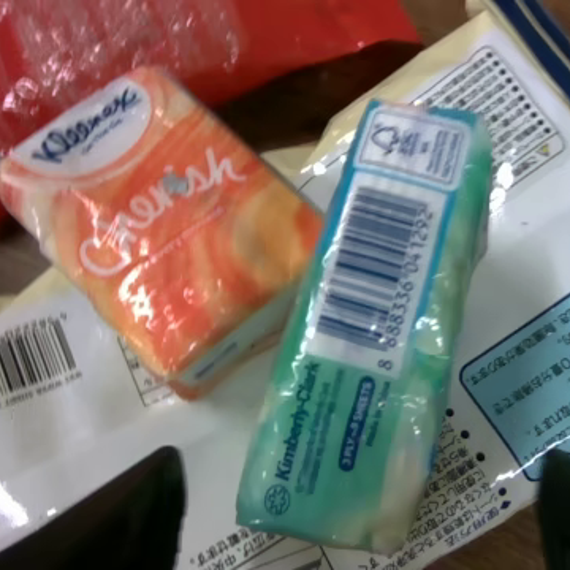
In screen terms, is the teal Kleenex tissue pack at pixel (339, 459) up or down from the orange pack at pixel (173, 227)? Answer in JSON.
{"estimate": "down"}
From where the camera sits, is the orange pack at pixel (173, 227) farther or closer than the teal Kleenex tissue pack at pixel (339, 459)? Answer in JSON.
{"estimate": "farther"}
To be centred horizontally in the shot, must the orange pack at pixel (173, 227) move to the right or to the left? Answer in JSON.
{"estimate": "right"}
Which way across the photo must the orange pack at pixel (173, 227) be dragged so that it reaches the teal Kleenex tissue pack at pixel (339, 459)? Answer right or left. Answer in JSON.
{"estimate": "right"}
